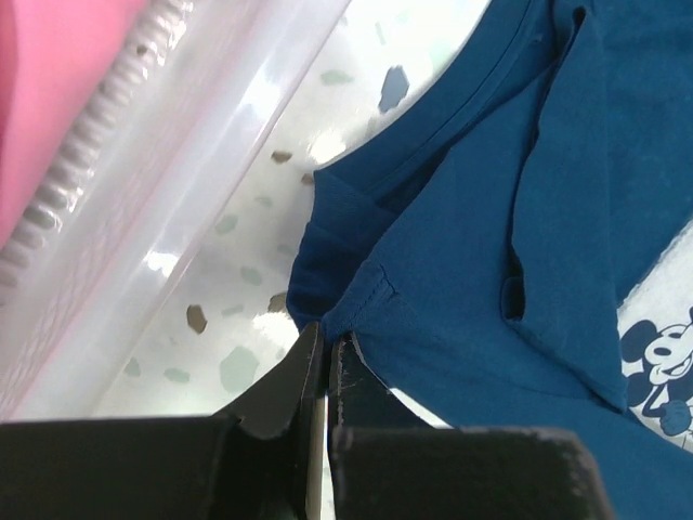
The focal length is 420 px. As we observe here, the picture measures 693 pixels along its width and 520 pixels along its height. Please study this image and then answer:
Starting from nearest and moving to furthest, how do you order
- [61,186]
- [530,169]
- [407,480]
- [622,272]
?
[407,480] < [61,186] < [530,169] < [622,272]

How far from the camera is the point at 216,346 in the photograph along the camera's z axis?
0.20m

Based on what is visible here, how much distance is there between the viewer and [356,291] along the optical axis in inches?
6.49

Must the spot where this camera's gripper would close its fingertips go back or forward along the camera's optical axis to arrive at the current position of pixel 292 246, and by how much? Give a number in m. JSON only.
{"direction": "forward", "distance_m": 0.048}

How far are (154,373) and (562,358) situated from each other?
0.19m

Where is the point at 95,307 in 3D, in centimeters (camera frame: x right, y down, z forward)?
(-9.7, 1.6, 15.8)

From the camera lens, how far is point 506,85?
18.7 centimetres

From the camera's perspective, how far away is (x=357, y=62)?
186 millimetres

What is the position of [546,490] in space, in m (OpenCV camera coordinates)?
(0.014, 0.016, 0.030)

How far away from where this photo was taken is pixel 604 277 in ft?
0.61

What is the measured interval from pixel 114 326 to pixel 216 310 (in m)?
0.04

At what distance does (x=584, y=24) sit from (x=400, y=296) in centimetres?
13.5

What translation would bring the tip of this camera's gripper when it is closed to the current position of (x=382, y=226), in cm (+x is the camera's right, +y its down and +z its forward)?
(2.0, -3.9, 1.9)

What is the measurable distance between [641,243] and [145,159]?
0.22 meters

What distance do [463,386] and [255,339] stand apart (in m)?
0.10

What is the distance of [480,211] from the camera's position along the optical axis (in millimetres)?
178

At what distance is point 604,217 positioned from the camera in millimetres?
183

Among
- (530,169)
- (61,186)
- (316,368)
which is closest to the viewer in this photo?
(316,368)

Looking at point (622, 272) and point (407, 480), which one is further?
point (622, 272)

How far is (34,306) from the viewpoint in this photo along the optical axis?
6.44 inches

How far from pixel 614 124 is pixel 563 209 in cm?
4.3

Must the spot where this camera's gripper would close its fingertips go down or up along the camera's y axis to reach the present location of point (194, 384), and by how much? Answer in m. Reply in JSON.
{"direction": "down", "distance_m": 0.033}

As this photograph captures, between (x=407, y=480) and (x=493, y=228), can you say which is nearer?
(x=407, y=480)

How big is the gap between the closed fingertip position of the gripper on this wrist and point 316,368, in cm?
4.6

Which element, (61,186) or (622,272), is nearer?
(61,186)

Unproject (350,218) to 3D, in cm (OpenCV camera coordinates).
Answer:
(-0.1, -1.8, 16.5)

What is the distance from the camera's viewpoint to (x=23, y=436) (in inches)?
1.28
